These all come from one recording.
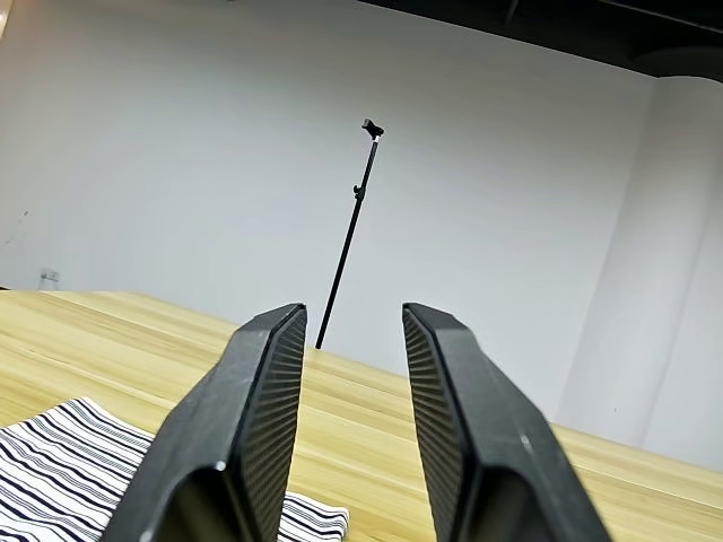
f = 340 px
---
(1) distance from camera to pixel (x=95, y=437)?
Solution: 32.2 centimeters
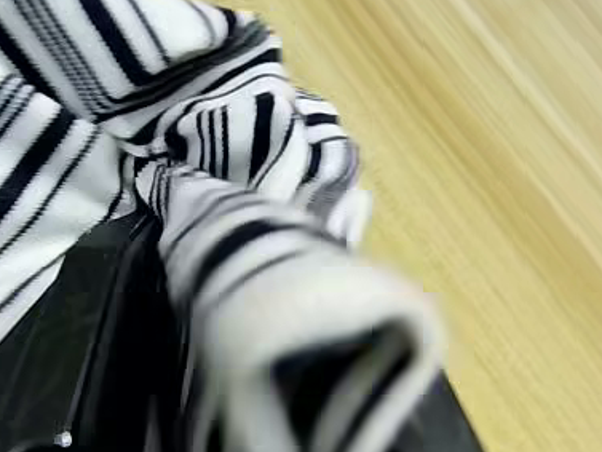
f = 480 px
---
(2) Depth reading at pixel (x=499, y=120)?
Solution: 23.1 centimeters
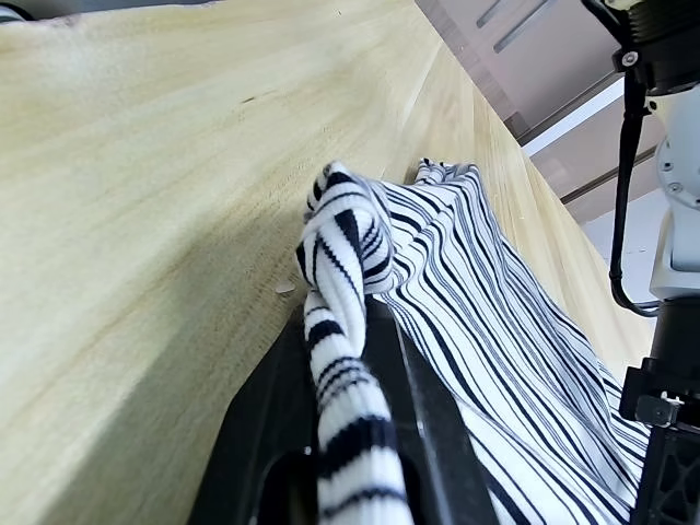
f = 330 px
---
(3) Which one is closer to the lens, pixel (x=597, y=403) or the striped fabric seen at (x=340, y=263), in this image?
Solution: The striped fabric seen at (x=340, y=263)
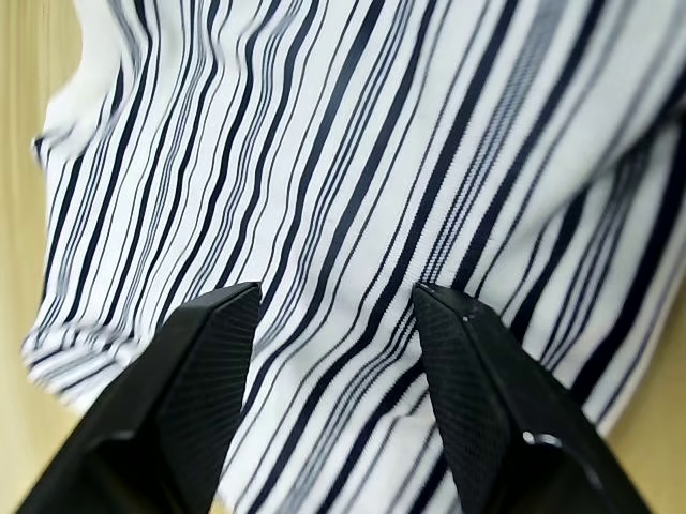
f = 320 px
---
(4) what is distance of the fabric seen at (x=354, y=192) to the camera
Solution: 10.5 centimeters
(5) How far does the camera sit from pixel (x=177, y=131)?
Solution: 14.3 centimeters
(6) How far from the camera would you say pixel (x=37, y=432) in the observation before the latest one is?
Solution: 6.1 centimeters
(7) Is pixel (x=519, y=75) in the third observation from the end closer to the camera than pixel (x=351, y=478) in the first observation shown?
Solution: Yes
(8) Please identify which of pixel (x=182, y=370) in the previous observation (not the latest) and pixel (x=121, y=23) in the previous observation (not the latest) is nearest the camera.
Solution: Pixel (x=182, y=370) in the previous observation (not the latest)
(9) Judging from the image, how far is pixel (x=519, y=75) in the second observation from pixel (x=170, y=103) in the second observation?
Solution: 22.3 centimeters
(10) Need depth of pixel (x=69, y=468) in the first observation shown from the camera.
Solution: 27.8 centimeters
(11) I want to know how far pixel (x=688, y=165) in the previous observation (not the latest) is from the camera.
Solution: 16.9 centimeters
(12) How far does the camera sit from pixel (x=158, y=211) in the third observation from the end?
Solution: 9.0 centimeters
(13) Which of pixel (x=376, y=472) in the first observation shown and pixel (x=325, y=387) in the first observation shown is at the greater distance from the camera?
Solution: Pixel (x=325, y=387) in the first observation shown
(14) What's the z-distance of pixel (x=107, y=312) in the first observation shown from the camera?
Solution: 71.6 centimeters
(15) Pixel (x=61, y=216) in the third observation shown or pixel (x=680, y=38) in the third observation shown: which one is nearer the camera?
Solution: Pixel (x=61, y=216) in the third observation shown
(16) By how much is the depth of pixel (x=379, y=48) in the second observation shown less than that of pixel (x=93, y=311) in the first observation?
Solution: 49.9 centimeters
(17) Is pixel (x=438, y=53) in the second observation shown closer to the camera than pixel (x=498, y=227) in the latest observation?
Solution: No
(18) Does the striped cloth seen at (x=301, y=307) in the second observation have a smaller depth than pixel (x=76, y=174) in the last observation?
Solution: Yes
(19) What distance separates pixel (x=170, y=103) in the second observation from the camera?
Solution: 10.2 centimeters
